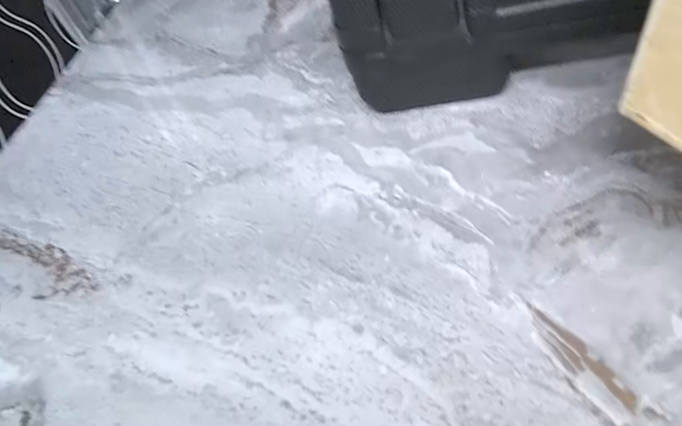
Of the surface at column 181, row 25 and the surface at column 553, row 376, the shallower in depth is the surface at column 553, row 376.
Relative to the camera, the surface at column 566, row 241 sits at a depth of 0.187 metres.
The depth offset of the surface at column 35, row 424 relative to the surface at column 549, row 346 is 0.047 metres.
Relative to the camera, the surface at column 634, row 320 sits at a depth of 0.157 metres.
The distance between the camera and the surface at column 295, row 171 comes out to 0.260 metres.
